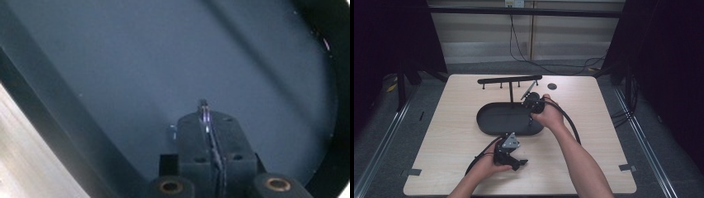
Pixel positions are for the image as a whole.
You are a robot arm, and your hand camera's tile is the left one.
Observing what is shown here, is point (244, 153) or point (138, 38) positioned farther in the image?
point (138, 38)

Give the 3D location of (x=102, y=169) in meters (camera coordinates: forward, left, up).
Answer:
(0.164, 0.040, -0.039)

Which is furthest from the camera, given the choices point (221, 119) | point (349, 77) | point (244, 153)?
point (349, 77)

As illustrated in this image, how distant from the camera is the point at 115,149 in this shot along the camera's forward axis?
16.5 centimetres

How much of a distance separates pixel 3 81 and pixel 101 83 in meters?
0.05

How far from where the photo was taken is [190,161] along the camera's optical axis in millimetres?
82

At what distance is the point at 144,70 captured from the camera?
16.9 centimetres

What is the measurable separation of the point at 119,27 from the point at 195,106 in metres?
0.06

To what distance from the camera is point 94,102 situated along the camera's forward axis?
0.17 meters

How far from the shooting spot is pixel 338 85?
172 mm

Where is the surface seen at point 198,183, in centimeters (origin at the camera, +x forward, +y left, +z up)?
(8.1, -0.6, -2.3)

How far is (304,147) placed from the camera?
17.0cm

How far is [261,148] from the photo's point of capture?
16.9 cm

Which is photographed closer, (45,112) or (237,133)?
(237,133)

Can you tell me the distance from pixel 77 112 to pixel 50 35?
0.147 ft

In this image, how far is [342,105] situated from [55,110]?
0.16 m

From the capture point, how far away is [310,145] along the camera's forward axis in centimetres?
17.0
